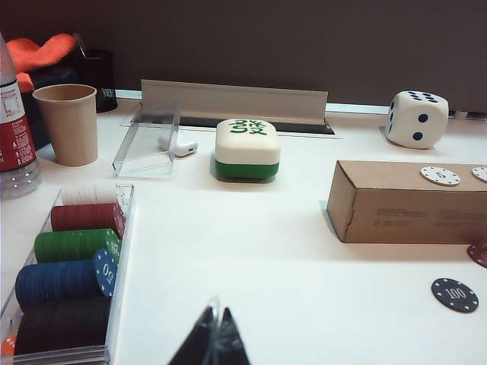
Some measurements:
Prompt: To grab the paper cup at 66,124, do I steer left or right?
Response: Confirmed: left.

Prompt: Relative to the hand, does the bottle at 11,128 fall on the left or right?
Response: It's left for the bottle at 11,128.

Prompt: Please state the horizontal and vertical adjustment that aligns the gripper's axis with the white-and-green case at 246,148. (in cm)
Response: Move 0.2 cm to the right and 9.3 cm down.

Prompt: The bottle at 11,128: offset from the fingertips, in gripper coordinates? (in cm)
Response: The TCP reaches the bottle at 11,128 after a tool-frame translation of 24.1 cm to the left, 4.5 cm down and 27.5 cm forward.

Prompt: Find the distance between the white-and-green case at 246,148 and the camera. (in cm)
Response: Its depth is about 43.6 cm.

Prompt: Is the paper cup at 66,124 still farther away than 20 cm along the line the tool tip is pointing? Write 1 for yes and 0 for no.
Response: 1

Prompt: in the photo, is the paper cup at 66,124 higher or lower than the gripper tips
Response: In the photo, the paper cup at 66,124 appears higher than the gripper tips.

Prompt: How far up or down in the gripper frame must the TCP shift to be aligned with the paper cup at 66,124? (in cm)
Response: The up/down move of the end effector in its own frame that lines it up with the paper cup at 66,124 is 6.7 cm down.

